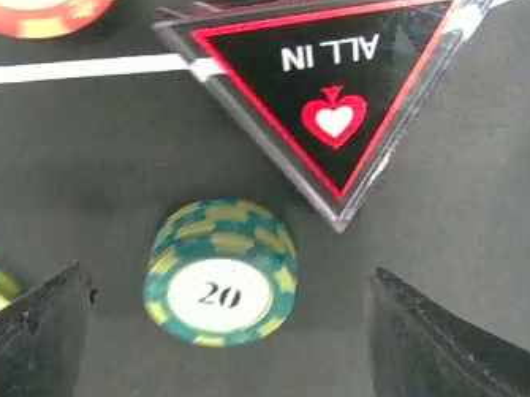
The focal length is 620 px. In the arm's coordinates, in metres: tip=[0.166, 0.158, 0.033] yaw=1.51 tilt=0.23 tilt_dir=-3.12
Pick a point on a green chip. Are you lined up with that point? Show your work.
Green chip: at (219, 272)
Where the gripper would land: (226, 258)
Gap right in the picture ≈ -0.002 m
Gap up in the picture ≈ -0.005 m
Picture right, in the arm's axes = (cos(yaw), sin(yaw)) = (cos(1.51), sin(1.51)) = (0.061, 0.998)
Picture up, in the arm's axes = (-sin(yaw), cos(yaw)) = (-0.998, 0.061)
Move = gap right * picture right + gap up * picture up = -0.002 * (0.061, 0.998) + (-0.005) * (-0.998, 0.061) = (0.005, -0.002) m
New position = tip + move = (0.166, 0.158) + (0.005, -0.002) = (0.171, 0.156) m
Distance to move = sqrt(0.005^2 + (-0.002)^2) = 0.005 m
Lined up (within 0.02 m)? 0.005 < 0.02, so yes
